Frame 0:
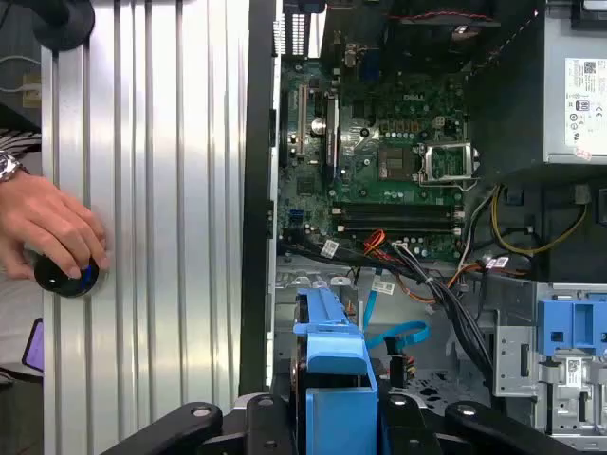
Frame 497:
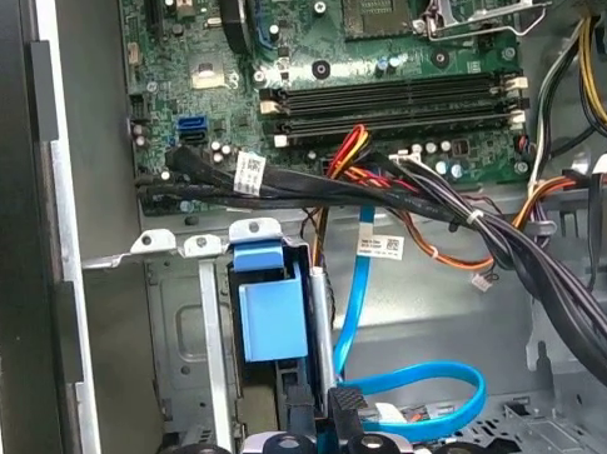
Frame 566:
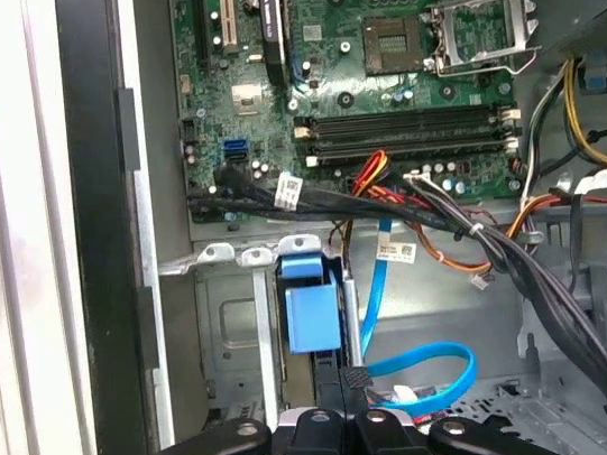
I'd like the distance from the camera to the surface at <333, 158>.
29.6 cm
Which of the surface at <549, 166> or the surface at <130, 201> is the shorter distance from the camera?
the surface at <130, 201>
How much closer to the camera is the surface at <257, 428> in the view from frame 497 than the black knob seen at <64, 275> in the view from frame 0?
25.3 cm
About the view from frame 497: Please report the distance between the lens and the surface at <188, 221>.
31.5 cm
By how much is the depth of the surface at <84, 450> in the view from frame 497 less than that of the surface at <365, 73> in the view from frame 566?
16.8 cm
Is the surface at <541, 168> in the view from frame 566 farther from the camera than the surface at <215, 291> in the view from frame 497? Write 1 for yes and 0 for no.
1
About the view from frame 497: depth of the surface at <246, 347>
16.7 cm
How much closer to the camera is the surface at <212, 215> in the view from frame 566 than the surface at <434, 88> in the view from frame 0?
14.9 cm
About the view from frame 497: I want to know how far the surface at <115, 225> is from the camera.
24.9 cm
